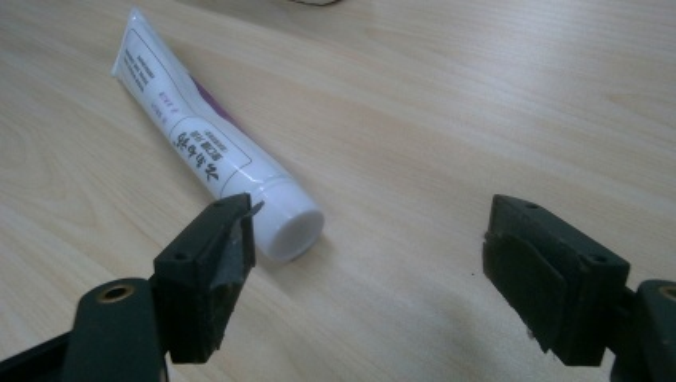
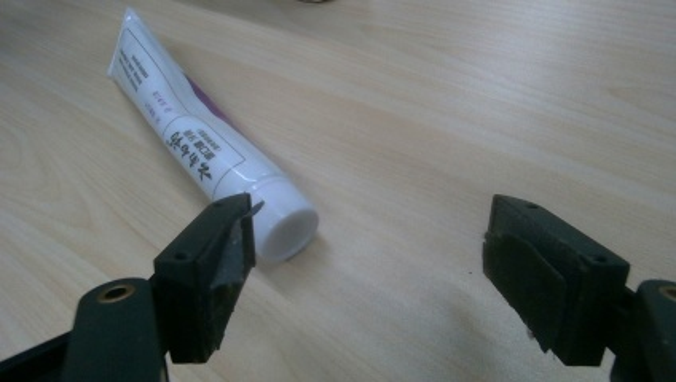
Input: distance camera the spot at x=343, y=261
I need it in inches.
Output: 5.4 in
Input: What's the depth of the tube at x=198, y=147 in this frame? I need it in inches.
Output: 5.6 in
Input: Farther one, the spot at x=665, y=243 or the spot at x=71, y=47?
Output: the spot at x=71, y=47
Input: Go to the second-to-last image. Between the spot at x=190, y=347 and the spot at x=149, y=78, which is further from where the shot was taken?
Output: the spot at x=149, y=78
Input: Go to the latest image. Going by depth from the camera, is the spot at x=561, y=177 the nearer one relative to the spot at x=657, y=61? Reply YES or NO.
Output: YES
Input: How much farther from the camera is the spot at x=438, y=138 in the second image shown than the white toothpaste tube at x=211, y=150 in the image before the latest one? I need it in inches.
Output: 1.0 in
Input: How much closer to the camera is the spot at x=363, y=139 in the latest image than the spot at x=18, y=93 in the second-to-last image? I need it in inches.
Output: 2.6 in
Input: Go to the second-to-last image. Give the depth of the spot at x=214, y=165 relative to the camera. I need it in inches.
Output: 5.4 in
